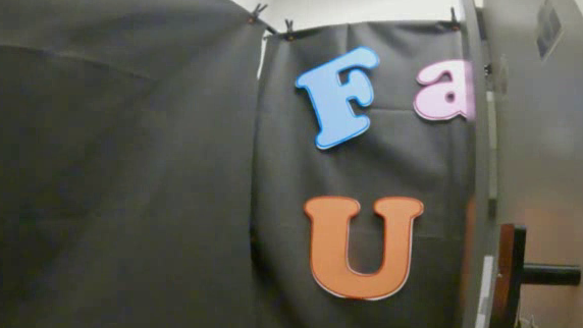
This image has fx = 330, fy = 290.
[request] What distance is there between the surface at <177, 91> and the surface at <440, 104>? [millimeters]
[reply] Close to 669 mm.
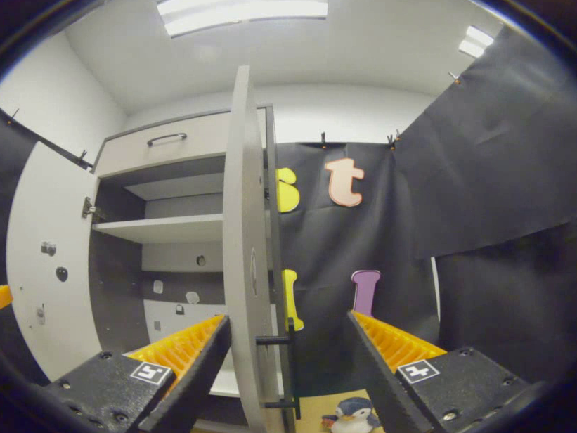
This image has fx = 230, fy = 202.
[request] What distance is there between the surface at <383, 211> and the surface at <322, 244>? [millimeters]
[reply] Close to 321 mm.
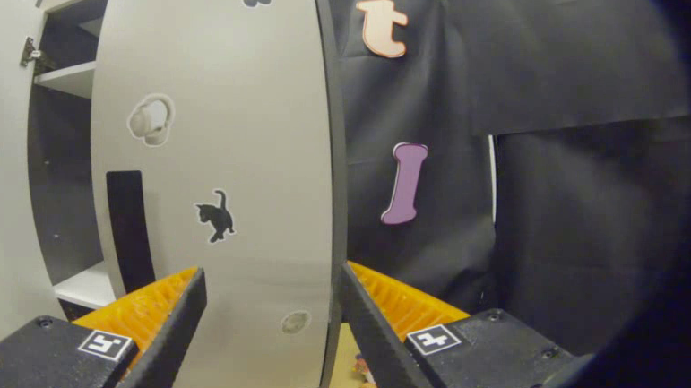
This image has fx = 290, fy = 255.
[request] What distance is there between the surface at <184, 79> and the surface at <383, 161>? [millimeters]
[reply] Close to 682 mm.
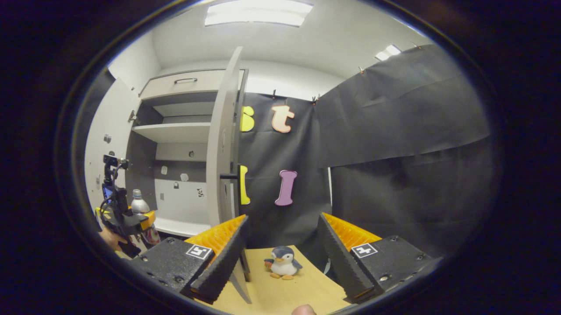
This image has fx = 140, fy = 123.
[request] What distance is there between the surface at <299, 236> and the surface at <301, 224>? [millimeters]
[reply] Close to 117 mm.
